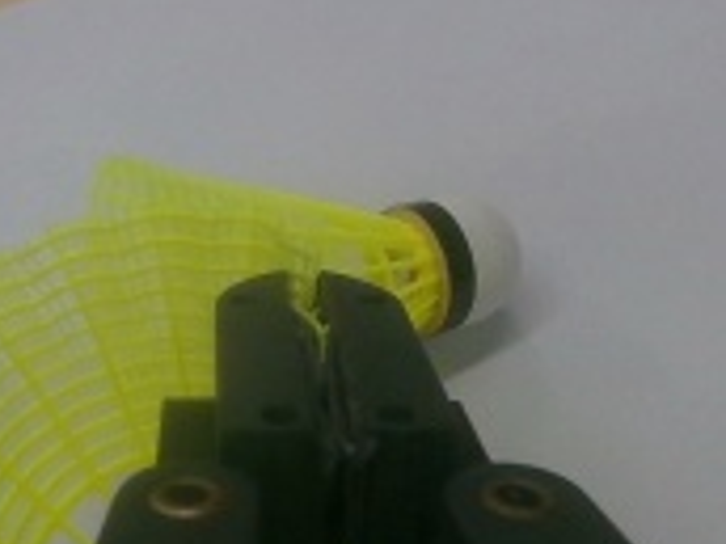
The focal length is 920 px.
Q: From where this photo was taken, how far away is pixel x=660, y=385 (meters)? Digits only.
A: 0.186
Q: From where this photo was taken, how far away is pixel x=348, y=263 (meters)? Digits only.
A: 0.165
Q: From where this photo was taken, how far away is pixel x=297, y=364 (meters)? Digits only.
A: 0.092
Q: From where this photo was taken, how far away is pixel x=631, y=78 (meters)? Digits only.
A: 0.245
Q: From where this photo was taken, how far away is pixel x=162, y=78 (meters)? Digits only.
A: 0.257
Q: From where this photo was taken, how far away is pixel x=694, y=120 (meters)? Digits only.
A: 0.234
